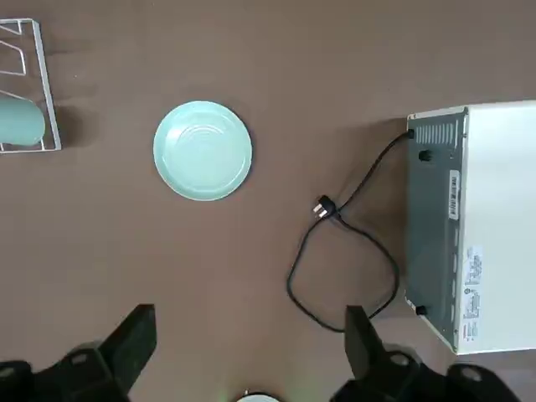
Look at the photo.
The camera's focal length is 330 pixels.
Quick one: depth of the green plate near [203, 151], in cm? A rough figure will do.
62 cm.
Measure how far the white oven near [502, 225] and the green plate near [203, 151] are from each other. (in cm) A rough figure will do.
50 cm.
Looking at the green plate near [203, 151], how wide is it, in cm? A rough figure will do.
19 cm.
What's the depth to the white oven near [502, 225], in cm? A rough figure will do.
44 cm.
